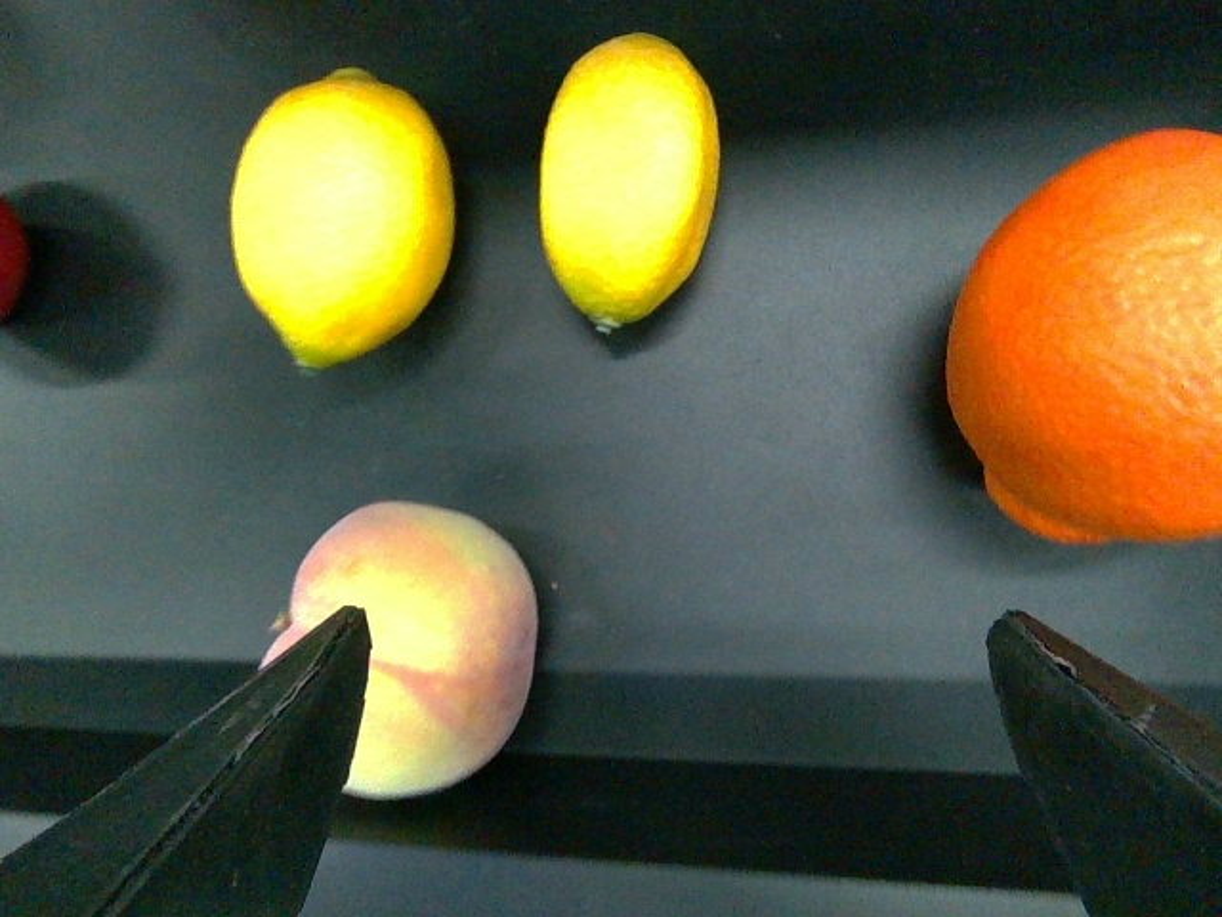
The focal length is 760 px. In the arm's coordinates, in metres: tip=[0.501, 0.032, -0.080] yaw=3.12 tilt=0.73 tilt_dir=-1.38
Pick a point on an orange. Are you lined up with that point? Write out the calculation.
Orange: at (1096, 362)
Spot straight below the gripper: (719, 623)
Error right in the picture ~ 0.080 m
Error up in the picture ~ 0.053 m
Picture right, in the arm's axes = (cos(yaw), sin(yaw)) = (cos(3.12), sin(3.12)) = (-1.000, 0.022)
Picture up, in the arm's axes = (-sin(yaw), cos(yaw)) = (-0.022, -1.000)
Move = error right * picture right + error up * picture up = 0.080 * (-1.000, 0.022) + 0.053 * (-0.022, -1.000) = (-0.081, -0.051) m
Goal = tip + move = (0.501, 0.032) + (-0.081, -0.051) = (0.420, -0.019) m
Length of the move = sqrt((-0.081)**2 + (-0.051)**2) = 0.096 m
Lined up (within 0.02 m)? 0.096 >= 0.02, so no
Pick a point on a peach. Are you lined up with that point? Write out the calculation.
Peach: at (411, 650)
Spot straight below the gripper: (719, 623)
Error right in the picture ~ -0.073 m
Error up in the picture ~ -0.008 m
Picture right, in the arm's axes = (cos(yaw), sin(yaw)) = (cos(3.12), sin(3.12)) = (-1.000, 0.022)
Picture up, in the arm's axes = (-sin(yaw), cos(yaw)) = (-0.022, -1.000)
Move = error right * picture right + error up * picture up = -0.073 * (-1.000, 0.022) + (-0.008) * (-0.022, -1.000) = (0.073, 0.006) m
Goal = tip + move = (0.501, 0.032) + (0.073, 0.006) = (0.574, 0.038) m
Length of the move = sqrt(0.073**2 + 0.006**2) = 0.073 m
Lined up (within 0.02 m)? 0.073 >= 0.02, so no
